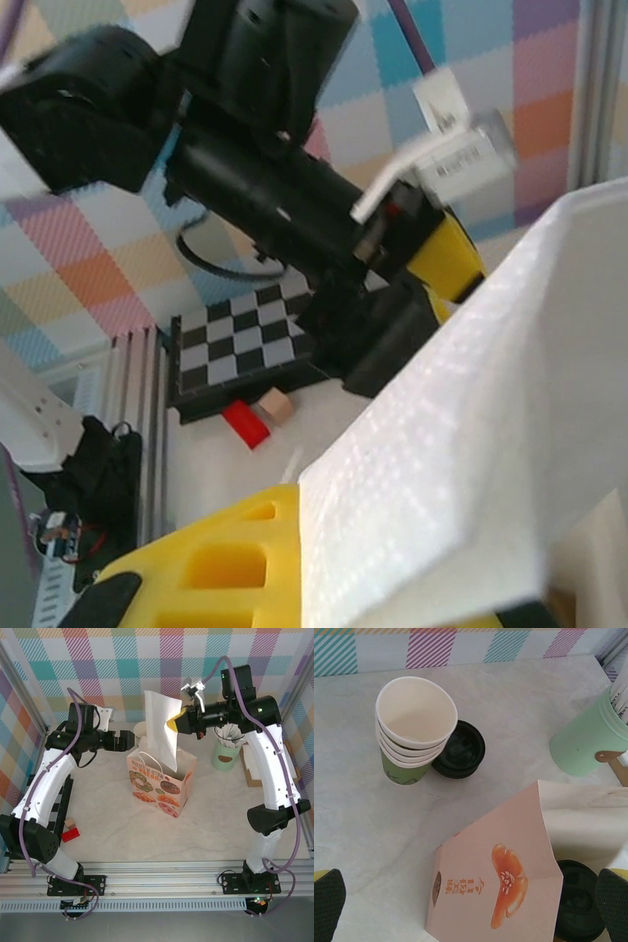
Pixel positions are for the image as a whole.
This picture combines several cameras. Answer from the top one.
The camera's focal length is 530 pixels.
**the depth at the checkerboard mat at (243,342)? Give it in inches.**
~28.6 inches

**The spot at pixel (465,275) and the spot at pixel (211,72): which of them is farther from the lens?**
the spot at pixel (465,275)

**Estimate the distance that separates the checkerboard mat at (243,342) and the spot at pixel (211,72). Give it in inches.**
~20.1 inches

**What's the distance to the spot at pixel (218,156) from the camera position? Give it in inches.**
~10.6 inches

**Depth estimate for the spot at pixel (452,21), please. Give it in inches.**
~25.4 inches

